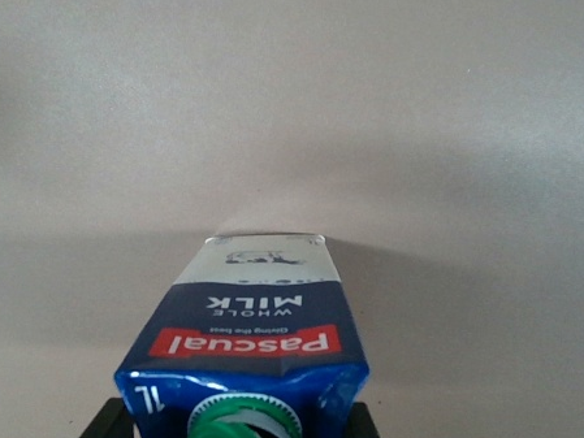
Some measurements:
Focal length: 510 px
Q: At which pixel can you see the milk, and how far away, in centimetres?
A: (251, 348), 13.7 cm
